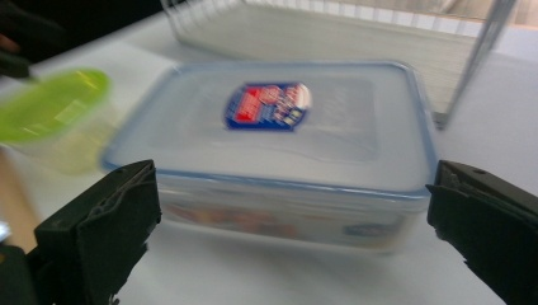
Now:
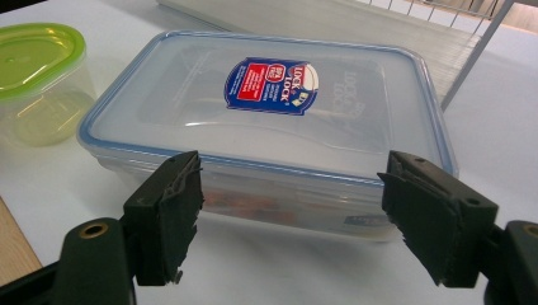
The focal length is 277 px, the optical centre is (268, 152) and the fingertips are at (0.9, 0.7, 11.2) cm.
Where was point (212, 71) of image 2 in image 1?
[213, 98]
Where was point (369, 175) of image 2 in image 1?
[360, 185]
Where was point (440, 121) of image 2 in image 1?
[431, 129]
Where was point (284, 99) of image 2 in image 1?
[277, 118]
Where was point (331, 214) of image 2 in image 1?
[328, 225]
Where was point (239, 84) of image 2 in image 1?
[236, 107]
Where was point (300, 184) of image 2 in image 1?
[289, 196]
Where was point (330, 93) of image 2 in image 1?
[320, 109]
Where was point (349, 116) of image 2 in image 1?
[339, 130]
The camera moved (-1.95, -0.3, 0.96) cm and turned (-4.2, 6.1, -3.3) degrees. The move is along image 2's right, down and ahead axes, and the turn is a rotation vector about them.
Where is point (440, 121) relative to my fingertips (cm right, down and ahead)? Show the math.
Match in image 1: (431, 129)
Lens distortion: small
Corrected for the turn = (431, 129) rotated by (4.2, -6.1, 3.3) degrees = (396, 118)
Shift in x = 396 - 440 = -44 px
Pixels from centre = 396 - 268 = 128 px
Depth = (focal length · move right - pixels from centre · move ahead) / shift = (277 · (-1.95) - 128 · 0.96) / (-44) = (-540.15 - 122.88) / (-44) = -663.03 / (-44) = 15.1 cm
Right of the camera = (x - centre x) · depth / focal length = (440 - 268) · 15.1 / 277 = 9.4 cm
Down from the camera = (y - centre y) · depth / focal length = (121 - 152) · 15.1 / 277 = -1.7 cm
Offset = (right, down, depth) - fingertips = (9.4, -1.7, 15.1) - (0.9, 0.7, 11.2) = (8.5, -2.4, 3.9) cm
Between the fingers? no
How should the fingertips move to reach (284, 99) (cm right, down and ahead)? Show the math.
Match in image 1: (277, 118)
Lens distortion: small
Corrected for the turn = (277, 118) rotated by (4.2, -6.1, 3.3) degrees = (250, 97)
Shift in x = 250 - 284 = -34 px
Pixels from centre = 250 - 268 = -18 px
Depth = (focal length · move right - pixels from centre · move ahead) / shift = (277 · (-1.95) - (-18) · 0.96) / (-34) = (-540.15 - (-17.28)) / (-34) = -522.87 / (-34) = 15.4 cm
Right of the camera = (x - centre x) · depth / focal length = (284 - 268) · 15.4 / 277 = 0.9 cm
Down from the camera = (y - centre y) · depth / focal length = (99 - 152) · 15.4 / 277 = -2.9 cm
Offset = (right, down, depth) - fingertips = (0.9, -2.9, 15.4) - (0.9, 0.7, 11.2) = (0.0, -3.6, 4.2) cm
Between the fingers? no
